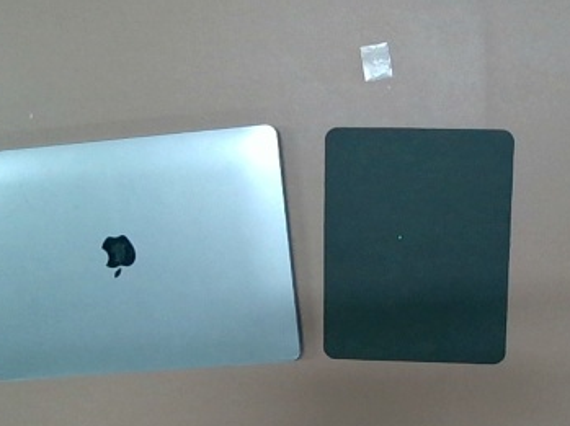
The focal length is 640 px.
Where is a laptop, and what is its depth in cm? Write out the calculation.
Position in the image: (120, 253)
Opposite edges: (113, 141), (135, 372)
Size in pixels = √((135 − 113)² + (372 − 141)²) = 232 px
True size ≈ 21.2 cm
Distance from the camera = focal length × true size / size in pixels = 640 × 21.2 / 232 = 58.5 cm
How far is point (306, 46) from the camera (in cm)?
54.9
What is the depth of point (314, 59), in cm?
55.0
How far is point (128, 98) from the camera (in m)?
0.565
